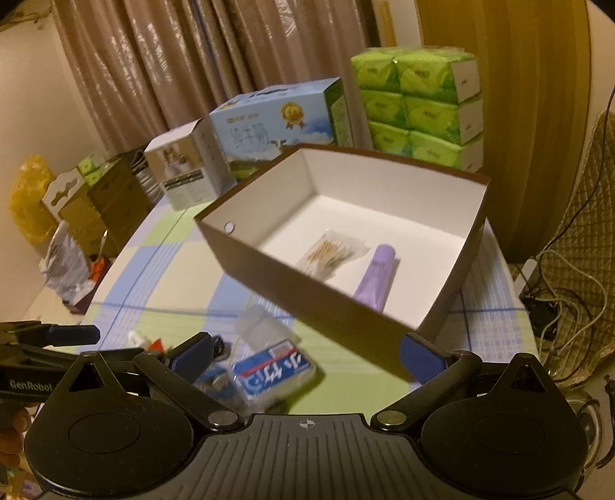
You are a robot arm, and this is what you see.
camera to the point at column 447, row 223 distance pls
Roughly is fine.
40cm.

Give me the depth of the point at column 386, row 245. Roughly is fine.
39cm.

How far is the point at column 276, row 402 from where the picture was taken? Roughly is fine.
28cm.

Please determine how far apart the point at column 416, row 137 and the point at column 125, row 151 are. Roughly is fine.
192cm.

